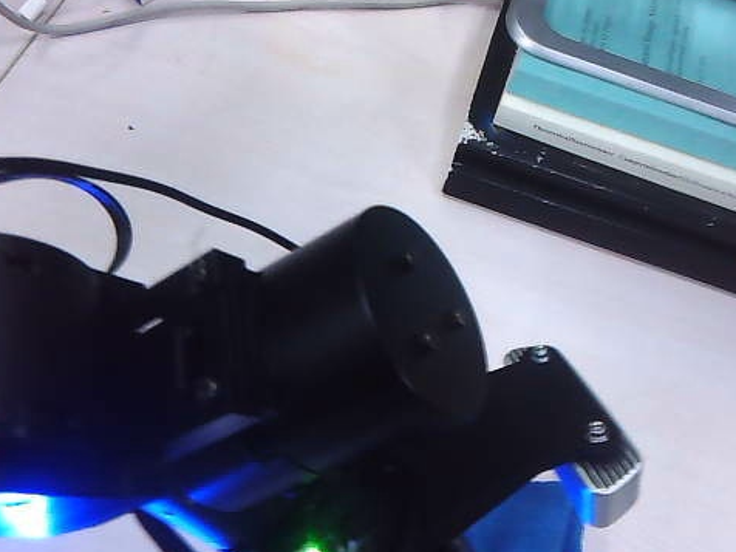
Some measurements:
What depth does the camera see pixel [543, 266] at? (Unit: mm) Approx. 505mm
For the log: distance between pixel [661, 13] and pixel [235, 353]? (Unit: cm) Approx. 45.9cm
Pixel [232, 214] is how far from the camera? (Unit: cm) Approx. 49.2cm
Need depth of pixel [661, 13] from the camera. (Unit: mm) Approx. 497mm
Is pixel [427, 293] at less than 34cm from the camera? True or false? True
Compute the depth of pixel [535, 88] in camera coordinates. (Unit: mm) Approx. 469mm
